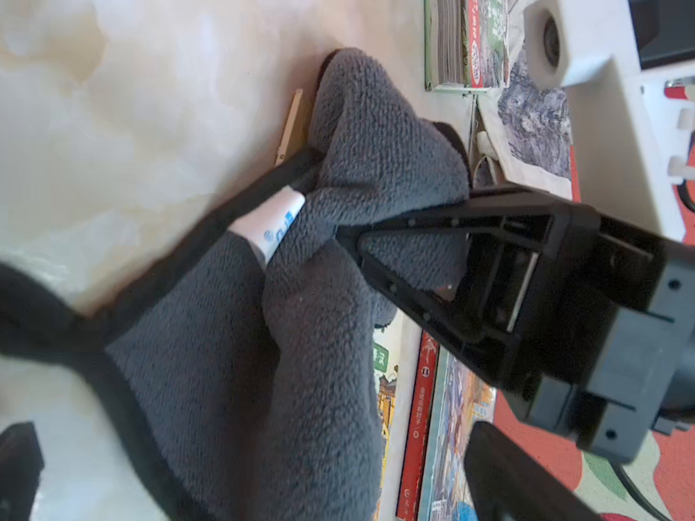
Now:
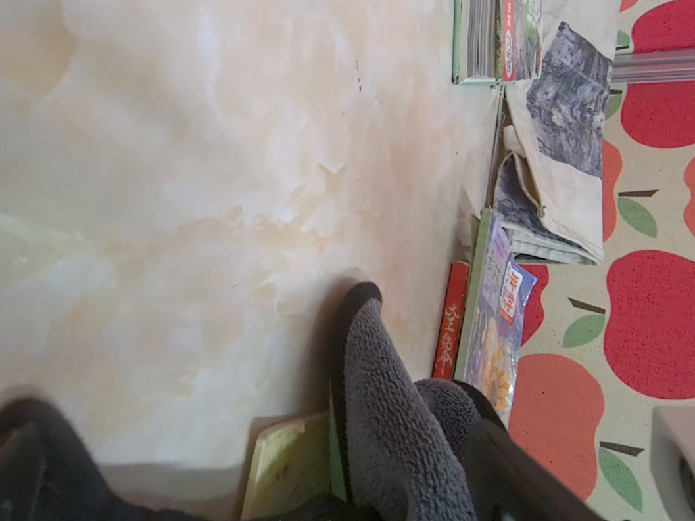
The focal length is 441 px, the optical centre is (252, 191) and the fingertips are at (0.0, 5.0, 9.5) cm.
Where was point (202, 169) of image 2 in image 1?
[205, 150]
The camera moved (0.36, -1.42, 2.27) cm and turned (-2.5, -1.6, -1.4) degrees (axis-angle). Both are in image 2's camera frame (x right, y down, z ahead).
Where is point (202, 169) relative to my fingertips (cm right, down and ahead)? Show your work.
Same point in image 1: (205, 150)
Lens distortion: small
With the camera's turn undone = (205, 150) rotated by (2.5, 1.6, 1.4) degrees = (218, 130)
Parallax in y = 130 - 169 = -39 px
Pixels from centre = 130 - 191 = -61 px
Depth = (focal length · move down - pixels from centre · move ahead) / parallax = (441 · (-1.42) - (-61) · 2.27) / (-39) = (-626.22 - (-138.47)) / (-39) = -487.75 / (-39) = 12.5 cm
Right of the camera = (x - centre x) · depth / focal length = (202 - 252) · 12.5 / 441 = -1.4 cm
Down from the camera = (y - centre y) · depth / focal length = (169 - 191) · 12.5 / 441 = -0.6 cm
From the fingertips = (right, down, depth) - fingertips = (-1.4, -0.6, 12.5) - (0.0, 5.0, 9.5) = (-1.4, -5.6, 3.0) cm
Between the fingers? no
